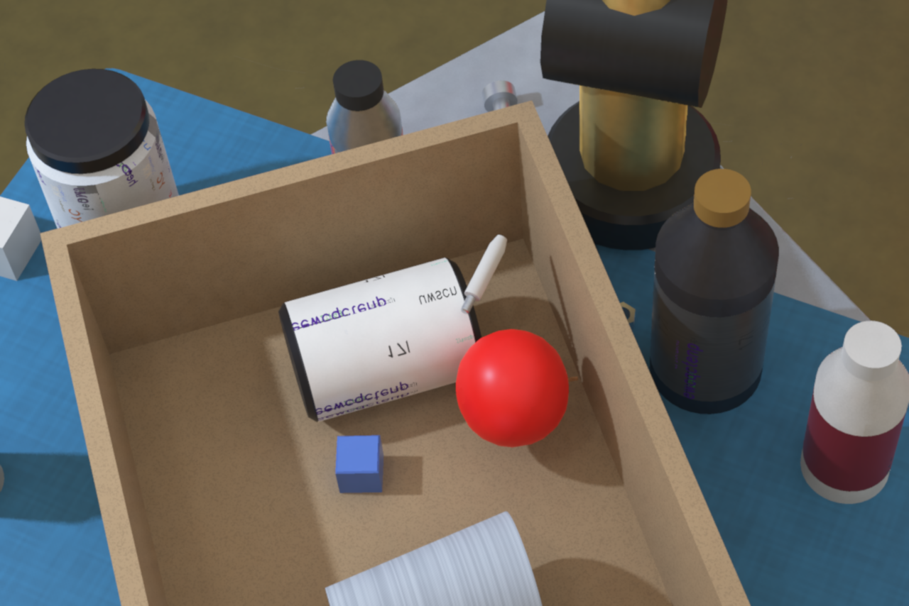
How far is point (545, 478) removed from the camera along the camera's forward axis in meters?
1.11

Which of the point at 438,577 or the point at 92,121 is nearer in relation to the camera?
the point at 438,577

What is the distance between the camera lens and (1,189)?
2.31 meters

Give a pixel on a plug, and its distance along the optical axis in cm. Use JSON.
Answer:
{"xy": [483, 272], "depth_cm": 109.4}

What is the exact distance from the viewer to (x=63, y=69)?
7.920 feet

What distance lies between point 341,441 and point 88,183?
21.4cm

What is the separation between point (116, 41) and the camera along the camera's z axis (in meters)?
2.44

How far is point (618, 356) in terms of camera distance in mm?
1013

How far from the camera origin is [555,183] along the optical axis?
42.63 inches

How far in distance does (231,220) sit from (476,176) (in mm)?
153

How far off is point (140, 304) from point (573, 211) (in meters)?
0.28

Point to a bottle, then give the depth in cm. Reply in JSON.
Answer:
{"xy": [712, 297], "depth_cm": 102.7}

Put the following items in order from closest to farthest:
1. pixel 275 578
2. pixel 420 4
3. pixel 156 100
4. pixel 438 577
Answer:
1. pixel 438 577
2. pixel 275 578
3. pixel 156 100
4. pixel 420 4

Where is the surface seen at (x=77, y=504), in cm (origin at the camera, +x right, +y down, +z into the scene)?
(-22.5, 12.0, 111.9)

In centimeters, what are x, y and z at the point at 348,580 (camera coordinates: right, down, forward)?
(-5.7, 15.0, 101.0)

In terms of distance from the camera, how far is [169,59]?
95.01 inches

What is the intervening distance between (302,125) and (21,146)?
354 mm

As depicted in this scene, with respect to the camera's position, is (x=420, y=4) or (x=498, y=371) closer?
(x=498, y=371)

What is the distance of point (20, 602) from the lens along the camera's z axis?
1084 millimetres
